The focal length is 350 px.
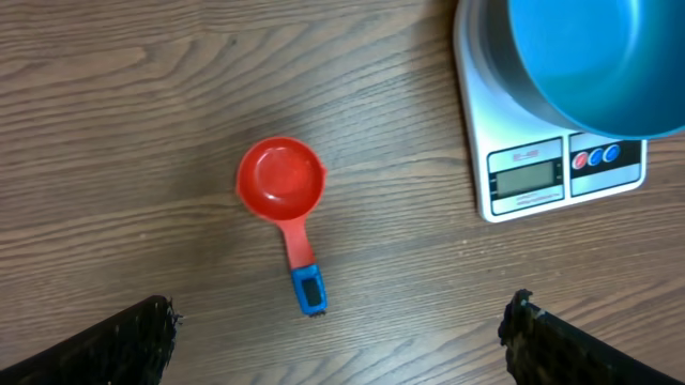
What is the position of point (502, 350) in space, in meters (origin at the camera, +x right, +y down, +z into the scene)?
(0.151, 0.149, 0.328)

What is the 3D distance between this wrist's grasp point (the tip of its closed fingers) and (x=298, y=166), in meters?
0.20

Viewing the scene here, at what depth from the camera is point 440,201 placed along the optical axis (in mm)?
304

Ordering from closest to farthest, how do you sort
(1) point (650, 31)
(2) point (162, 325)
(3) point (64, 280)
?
1. (2) point (162, 325)
2. (1) point (650, 31)
3. (3) point (64, 280)

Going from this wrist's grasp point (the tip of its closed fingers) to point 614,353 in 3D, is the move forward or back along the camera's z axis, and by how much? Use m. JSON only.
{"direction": "back", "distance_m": 0.030}

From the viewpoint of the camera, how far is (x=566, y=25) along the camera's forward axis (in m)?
0.26

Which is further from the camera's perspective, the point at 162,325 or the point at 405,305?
the point at 405,305

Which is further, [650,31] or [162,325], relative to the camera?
[650,31]

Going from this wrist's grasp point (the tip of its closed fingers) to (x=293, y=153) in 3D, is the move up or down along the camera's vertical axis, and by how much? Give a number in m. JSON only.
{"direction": "up", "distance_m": 0.065}

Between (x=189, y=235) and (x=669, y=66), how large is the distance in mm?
381

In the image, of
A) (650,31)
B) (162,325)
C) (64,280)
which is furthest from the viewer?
(64,280)

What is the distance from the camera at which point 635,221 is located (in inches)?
12.89

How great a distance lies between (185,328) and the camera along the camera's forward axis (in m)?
0.29

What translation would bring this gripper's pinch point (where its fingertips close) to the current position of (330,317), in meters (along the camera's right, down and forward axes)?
(-0.011, 0.075, 0.210)

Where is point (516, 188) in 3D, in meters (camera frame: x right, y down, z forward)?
(0.146, -0.004, 0.292)

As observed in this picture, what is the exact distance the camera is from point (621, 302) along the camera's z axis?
0.34 metres

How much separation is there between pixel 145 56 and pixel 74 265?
17.7cm

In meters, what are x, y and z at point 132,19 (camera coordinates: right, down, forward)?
(-0.162, -0.133, 0.263)

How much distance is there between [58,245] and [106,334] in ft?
0.90

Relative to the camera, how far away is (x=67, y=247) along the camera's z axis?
0.28 m

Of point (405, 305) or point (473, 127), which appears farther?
point (405, 305)

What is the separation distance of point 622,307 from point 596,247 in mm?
70

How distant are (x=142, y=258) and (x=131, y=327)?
9.37 inches

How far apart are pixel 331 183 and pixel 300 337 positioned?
0.14 meters

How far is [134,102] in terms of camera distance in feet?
0.89

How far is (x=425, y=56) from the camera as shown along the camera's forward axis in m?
0.29

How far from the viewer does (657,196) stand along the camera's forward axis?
32.7cm
